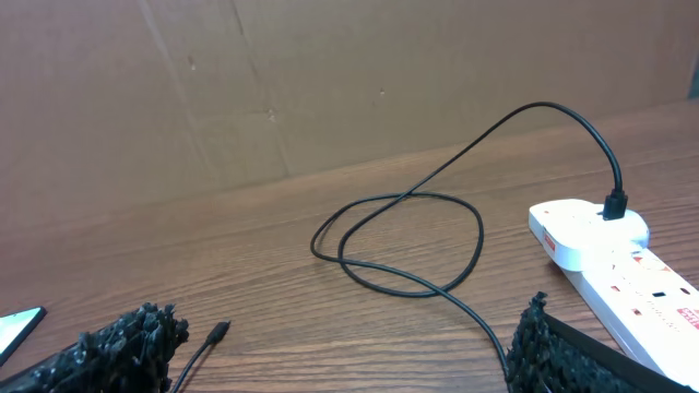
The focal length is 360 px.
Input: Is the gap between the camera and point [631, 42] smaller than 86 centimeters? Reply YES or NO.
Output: YES
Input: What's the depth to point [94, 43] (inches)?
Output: 22.3 inches
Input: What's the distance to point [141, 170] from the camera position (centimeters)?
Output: 66.9 centimeters
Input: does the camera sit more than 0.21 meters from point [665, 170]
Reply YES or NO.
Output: YES
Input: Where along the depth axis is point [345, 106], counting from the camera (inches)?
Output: 23.4 inches
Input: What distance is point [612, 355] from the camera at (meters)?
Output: 0.066 meters
